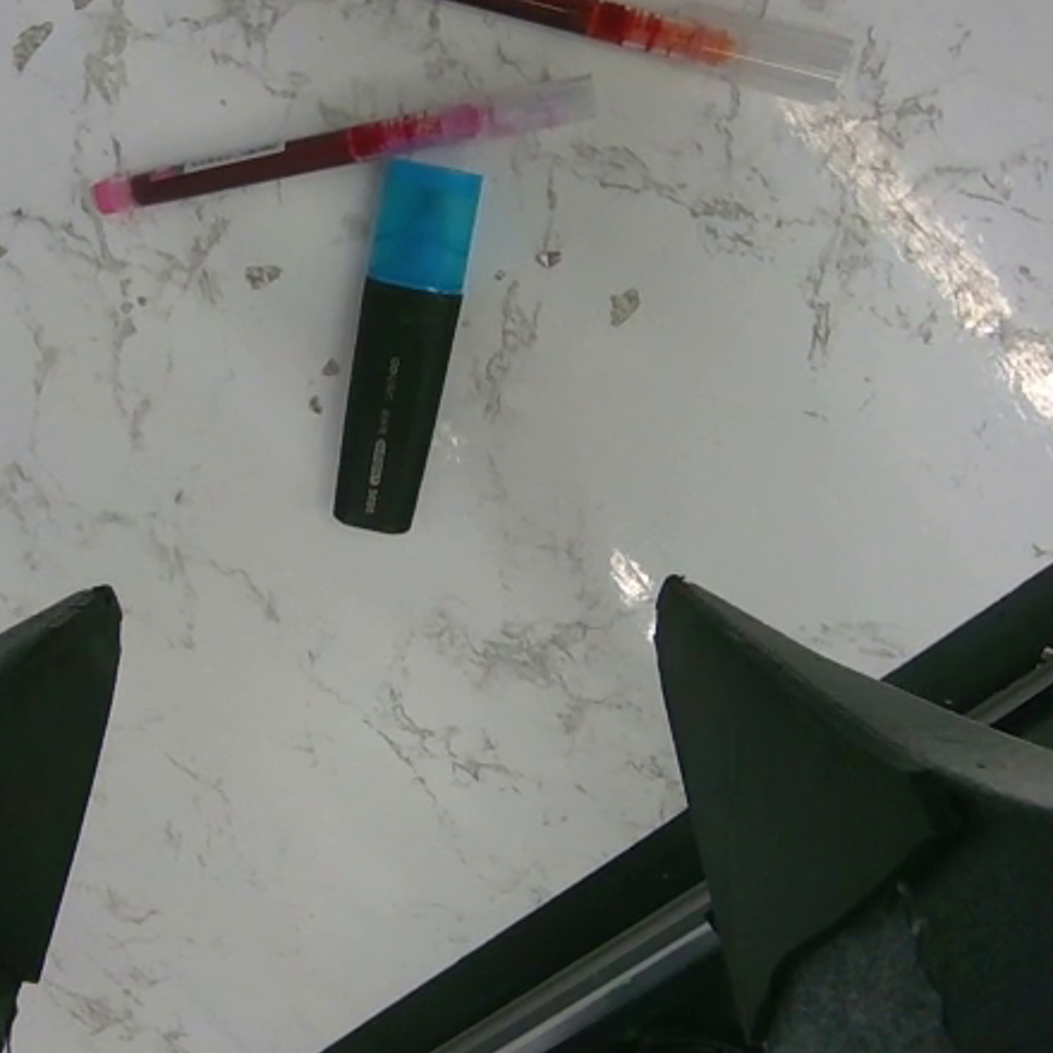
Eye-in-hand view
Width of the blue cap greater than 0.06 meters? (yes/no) no
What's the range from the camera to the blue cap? Around 0.251 meters.
